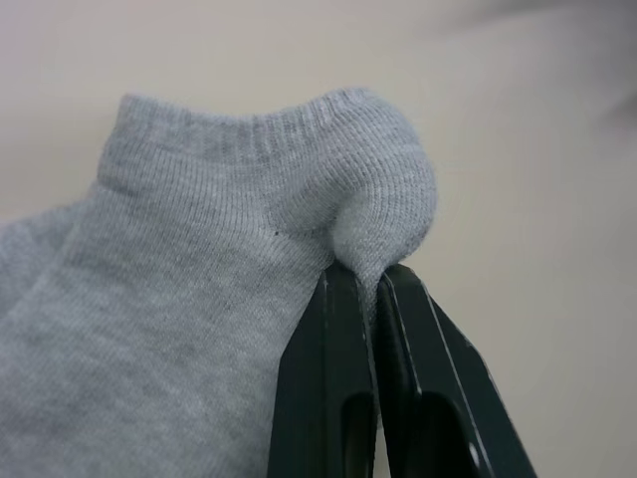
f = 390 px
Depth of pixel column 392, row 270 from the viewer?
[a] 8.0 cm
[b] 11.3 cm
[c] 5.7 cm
a
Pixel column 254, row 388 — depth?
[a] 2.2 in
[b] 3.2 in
b
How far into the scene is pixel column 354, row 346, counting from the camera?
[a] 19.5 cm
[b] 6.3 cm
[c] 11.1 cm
b
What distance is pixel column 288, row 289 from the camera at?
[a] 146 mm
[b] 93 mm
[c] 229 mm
b
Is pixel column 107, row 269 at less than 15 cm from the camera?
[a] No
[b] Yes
b
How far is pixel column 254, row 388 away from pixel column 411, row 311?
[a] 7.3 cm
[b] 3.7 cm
b
